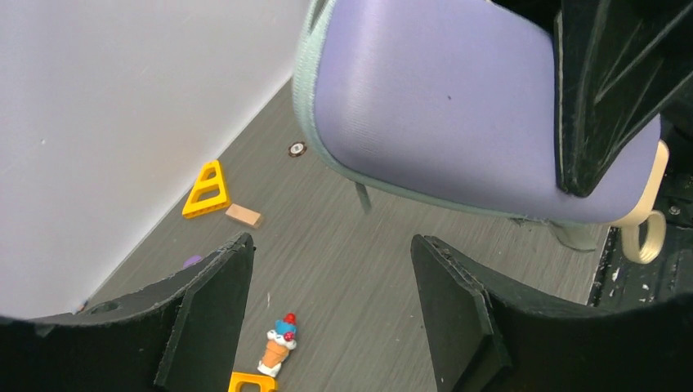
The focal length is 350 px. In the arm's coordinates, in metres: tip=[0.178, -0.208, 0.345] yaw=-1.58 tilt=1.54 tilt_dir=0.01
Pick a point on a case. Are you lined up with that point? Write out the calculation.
Case: at (458, 106)
Where the gripper would land if it went straight down: (431, 385)
Gap right in the image ≈ 0.055 m
Gap up in the image ≈ 0.017 m
Image right, in the arm's axes = (cos(yaw), sin(yaw)) = (cos(-1.58), sin(-1.58)) = (-0.009, -1.000)
Image up, in the arm's axes = (-sin(yaw), cos(yaw)) = (1.000, -0.009)
Move = gap right × image right + gap up × image up = 0.055 × (-0.009, -1.000) + 0.017 × (1.000, -0.009) = (0.017, -0.055) m
Target = tip + move = (0.178, -0.208) + (0.017, -0.055) = (0.195, -0.263) m
Length of the move = √(0.017² + (-0.055)²) = 0.058 m
Lined up (within 0.02 m)? 0.058 ≥ 0.02, so no
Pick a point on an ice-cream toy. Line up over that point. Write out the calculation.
Ice-cream toy: at (277, 347)
Where the gripper would land if it went straight down: (431, 385)
Gap right in the image ≈ -0.183 m
Gap up in the image ≈ 0.046 m
Image right, in the arm's axes = (cos(yaw), sin(yaw)) = (cos(-1.58), sin(-1.58)) = (-0.009, -1.000)
Image up, in the arm's axes = (-sin(yaw), cos(yaw)) = (1.000, -0.009)
Move = gap right × image right + gap up × image up = -0.183 × (-0.009, -1.000) + 0.046 × (1.000, -0.009) = (0.048, 0.183) m
Target = tip + move = (0.178, -0.208) + (0.048, 0.183) = (0.226, -0.025) m
Length of the move = √(0.048² + 0.183²) = 0.189 m
Lined up before moving (within 0.02 m)? 0.189 ≥ 0.02, so no
